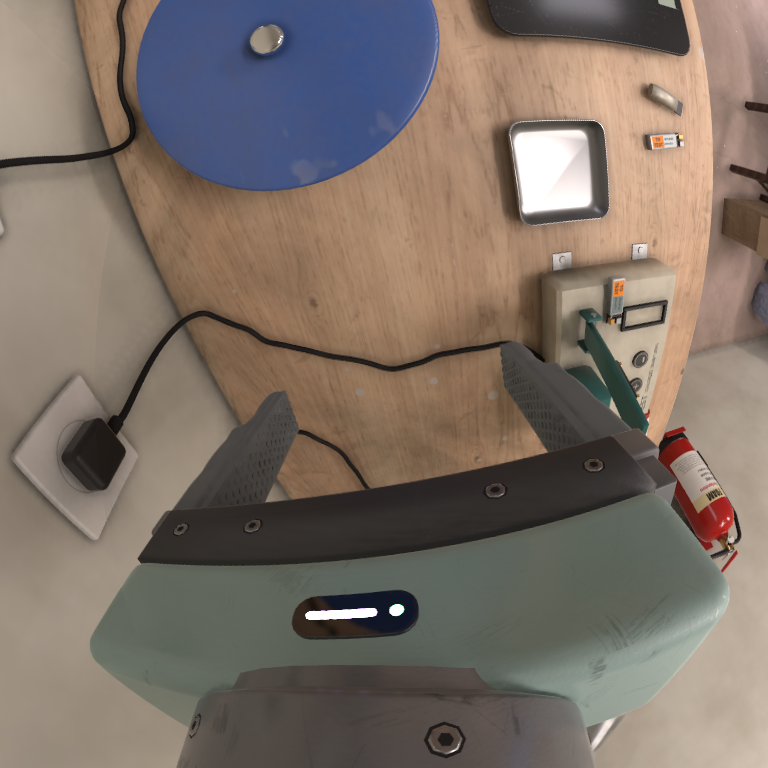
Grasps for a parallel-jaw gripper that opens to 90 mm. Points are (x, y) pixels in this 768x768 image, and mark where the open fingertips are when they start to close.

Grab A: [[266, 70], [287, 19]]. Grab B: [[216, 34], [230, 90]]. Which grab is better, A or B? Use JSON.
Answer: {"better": "A", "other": "misses"}

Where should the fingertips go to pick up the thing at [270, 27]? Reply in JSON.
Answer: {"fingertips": [[245, 67], [298, 21]]}

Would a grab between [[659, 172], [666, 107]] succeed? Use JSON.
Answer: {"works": false, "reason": "blocked"}

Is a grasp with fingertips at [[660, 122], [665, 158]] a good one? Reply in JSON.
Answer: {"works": true}

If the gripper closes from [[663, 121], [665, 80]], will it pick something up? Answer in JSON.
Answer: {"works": true}

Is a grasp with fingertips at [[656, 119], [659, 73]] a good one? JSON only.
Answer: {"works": true}

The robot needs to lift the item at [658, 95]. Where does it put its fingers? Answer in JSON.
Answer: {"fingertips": [[662, 116], [667, 86]]}

